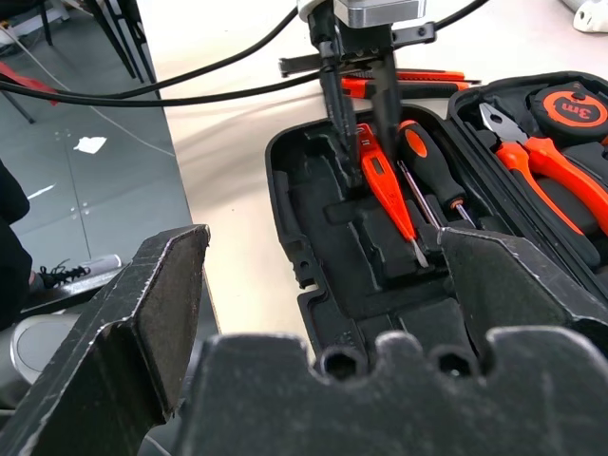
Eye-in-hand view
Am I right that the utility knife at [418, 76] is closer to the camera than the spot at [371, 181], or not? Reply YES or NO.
NO
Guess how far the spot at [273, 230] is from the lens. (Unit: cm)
about 26 cm
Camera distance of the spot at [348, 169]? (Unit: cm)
about 27 cm
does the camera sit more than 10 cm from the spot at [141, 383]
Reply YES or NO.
NO
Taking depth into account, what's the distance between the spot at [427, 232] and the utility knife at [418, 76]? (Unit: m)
about 0.18 m
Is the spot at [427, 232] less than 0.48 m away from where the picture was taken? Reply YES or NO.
YES
